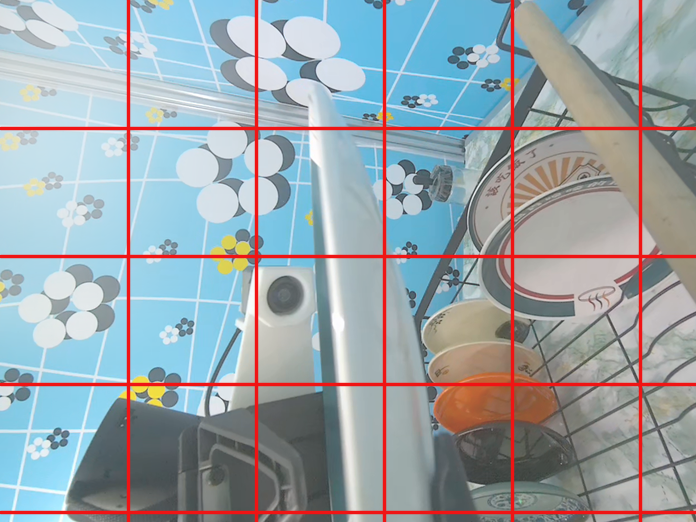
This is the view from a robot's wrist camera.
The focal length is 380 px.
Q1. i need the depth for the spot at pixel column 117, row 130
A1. Approximately 80.3 cm.

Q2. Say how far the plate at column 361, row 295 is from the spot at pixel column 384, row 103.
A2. It's about 75.2 cm.

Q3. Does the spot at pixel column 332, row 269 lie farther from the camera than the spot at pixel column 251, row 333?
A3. no

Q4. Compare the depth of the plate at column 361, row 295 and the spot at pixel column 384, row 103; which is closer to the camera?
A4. The plate at column 361, row 295 sits closer.

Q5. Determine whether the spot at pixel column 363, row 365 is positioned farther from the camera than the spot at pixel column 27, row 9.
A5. no

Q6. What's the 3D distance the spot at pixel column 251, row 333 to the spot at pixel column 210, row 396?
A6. Roughly 61.0 cm in a straight line.

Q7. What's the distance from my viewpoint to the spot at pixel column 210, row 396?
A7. It's 76.7 cm away.

